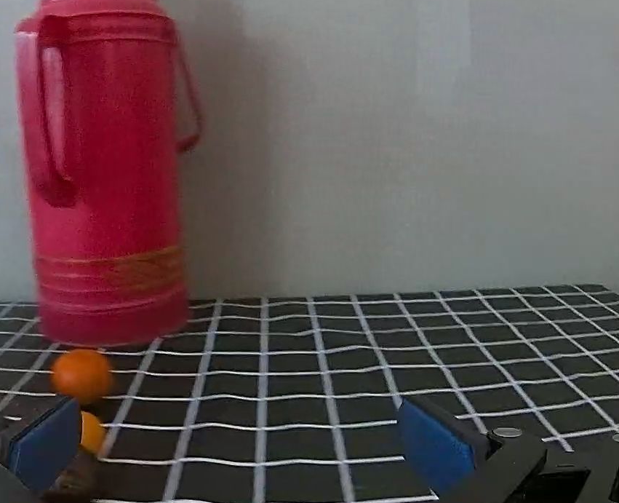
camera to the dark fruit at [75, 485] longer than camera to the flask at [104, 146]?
No

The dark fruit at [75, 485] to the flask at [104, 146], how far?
0.277 m

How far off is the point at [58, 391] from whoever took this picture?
0.330 m

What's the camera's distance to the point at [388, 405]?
0.356 m

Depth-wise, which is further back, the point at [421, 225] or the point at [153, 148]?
The point at [421, 225]

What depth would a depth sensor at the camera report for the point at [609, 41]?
0.577 m

